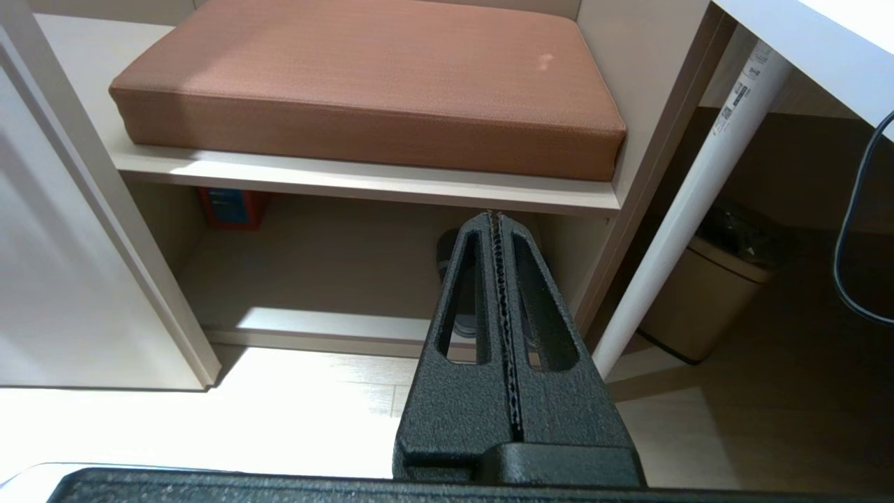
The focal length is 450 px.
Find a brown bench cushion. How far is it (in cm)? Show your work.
Pixel: (377, 81)
Edge pixels: (135, 60), (611, 98)
Size in pixels = √((611 - 135)² + (98 - 60)²) = 478 px
True size ≈ 66.8 cm
Depth = focal length × true size / size in pixels = 450 × 66.8 / 478 = 62.9 cm
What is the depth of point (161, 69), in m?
0.603
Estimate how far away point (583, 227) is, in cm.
76.0
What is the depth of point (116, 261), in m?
0.584
